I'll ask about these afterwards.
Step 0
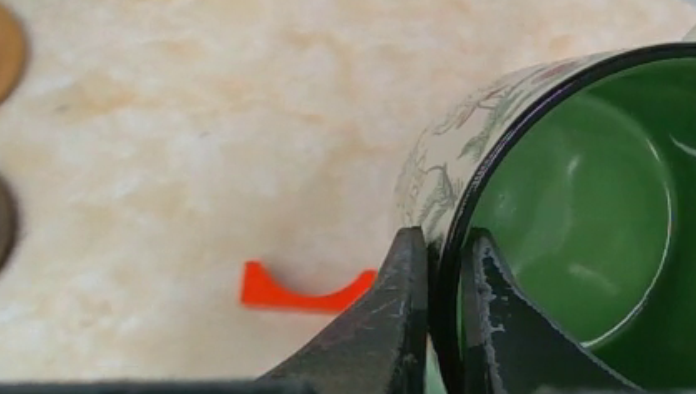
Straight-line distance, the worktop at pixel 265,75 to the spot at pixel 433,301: forty centimetres.
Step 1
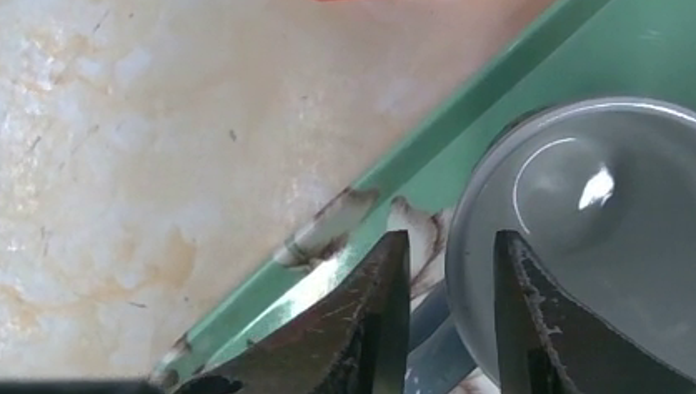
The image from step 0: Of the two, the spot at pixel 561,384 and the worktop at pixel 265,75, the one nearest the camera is the spot at pixel 561,384.
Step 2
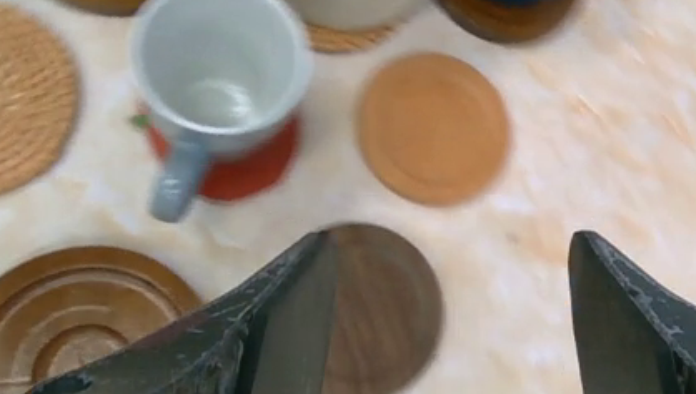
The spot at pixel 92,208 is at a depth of thirty-seven centimetres.
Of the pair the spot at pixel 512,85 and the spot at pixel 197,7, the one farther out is the spot at pixel 512,85.
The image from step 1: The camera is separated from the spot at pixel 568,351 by eight centimetres.
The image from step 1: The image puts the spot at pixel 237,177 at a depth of twenty-four centimetres.
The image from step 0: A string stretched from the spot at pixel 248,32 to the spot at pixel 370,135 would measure eleven centimetres.
